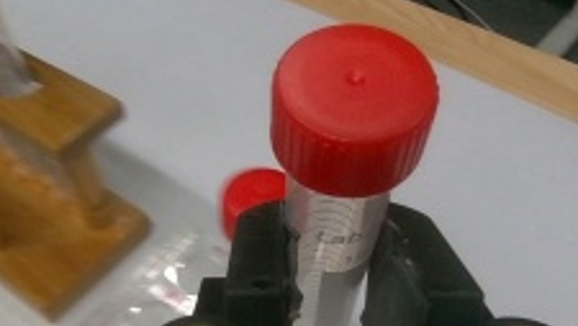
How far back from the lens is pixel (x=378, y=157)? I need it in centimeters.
6.7

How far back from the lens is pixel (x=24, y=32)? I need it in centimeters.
41.4

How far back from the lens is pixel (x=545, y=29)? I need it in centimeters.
161.5

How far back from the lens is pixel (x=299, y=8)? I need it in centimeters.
44.9

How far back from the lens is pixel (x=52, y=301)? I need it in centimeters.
23.9

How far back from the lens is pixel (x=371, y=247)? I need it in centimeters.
9.2

